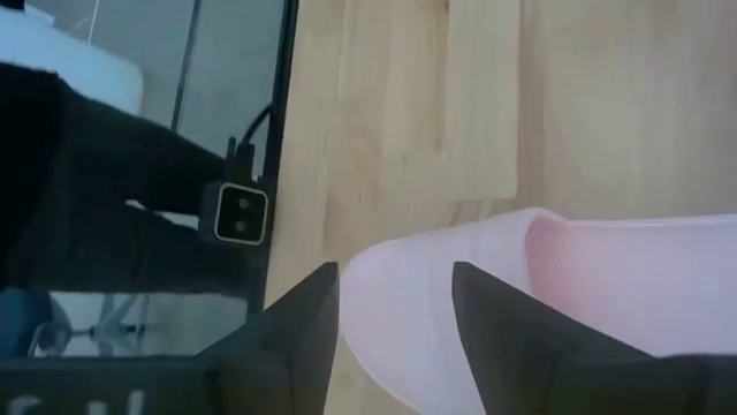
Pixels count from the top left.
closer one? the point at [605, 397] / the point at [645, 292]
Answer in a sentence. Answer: In the comparison between the point at [605, 397] and the point at [645, 292], the closer to the camera is the point at [605, 397].
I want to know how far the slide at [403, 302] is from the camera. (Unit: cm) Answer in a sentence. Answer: The image puts the slide at [403, 302] at a depth of 19.4 cm.
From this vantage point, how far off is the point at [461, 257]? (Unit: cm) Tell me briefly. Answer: The point at [461, 257] sits 17.1 cm from the camera.
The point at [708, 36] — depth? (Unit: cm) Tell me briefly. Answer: The point at [708, 36] is at a depth of 17.3 cm.
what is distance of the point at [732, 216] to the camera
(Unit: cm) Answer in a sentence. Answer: Along the camera's viewing axis, the point at [732, 216] is 15.8 cm out.
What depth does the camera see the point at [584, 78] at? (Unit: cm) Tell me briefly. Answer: The depth of the point at [584, 78] is 20.0 cm.
